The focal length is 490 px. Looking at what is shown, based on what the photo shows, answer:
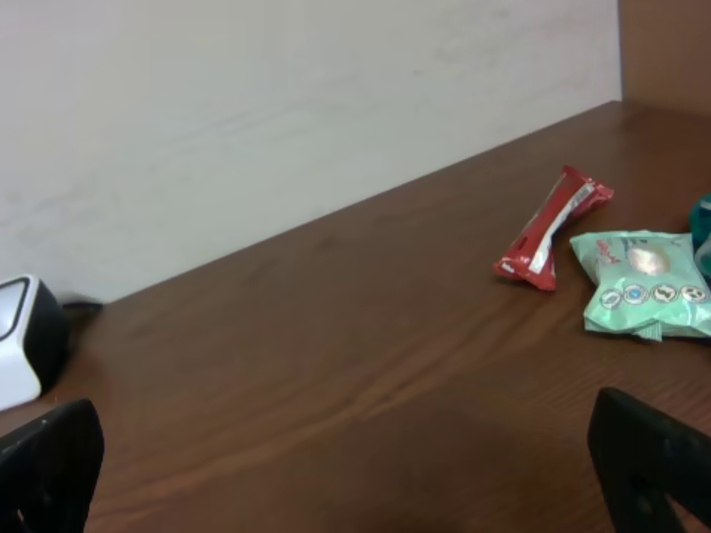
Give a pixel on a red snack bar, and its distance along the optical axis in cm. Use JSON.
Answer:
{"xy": [550, 224], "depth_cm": 39.9}

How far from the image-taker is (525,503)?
0.245 metres

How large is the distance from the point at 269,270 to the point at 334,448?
0.886 ft

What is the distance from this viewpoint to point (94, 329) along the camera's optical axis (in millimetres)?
541

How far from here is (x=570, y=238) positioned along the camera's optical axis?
389 mm

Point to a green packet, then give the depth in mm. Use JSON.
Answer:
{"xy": [647, 285], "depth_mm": 307}

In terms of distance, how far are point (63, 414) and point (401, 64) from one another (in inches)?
21.29

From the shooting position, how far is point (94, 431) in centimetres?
9.0

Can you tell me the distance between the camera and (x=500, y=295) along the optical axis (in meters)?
0.387

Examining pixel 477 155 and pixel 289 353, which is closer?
pixel 289 353

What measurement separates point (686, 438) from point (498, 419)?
230 millimetres

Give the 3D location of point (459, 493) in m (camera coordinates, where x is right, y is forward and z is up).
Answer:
(0.055, 0.259, -0.121)

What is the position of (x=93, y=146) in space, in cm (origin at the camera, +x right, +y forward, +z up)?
(-27.7, 49.6, 12.7)

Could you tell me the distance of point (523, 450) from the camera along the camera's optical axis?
10.63 inches

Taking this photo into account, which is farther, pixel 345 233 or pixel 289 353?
pixel 345 233

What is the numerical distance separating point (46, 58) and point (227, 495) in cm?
43.5

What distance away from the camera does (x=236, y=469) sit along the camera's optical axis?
0.316 m

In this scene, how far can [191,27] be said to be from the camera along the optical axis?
0.473 metres

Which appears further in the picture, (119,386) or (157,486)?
(119,386)
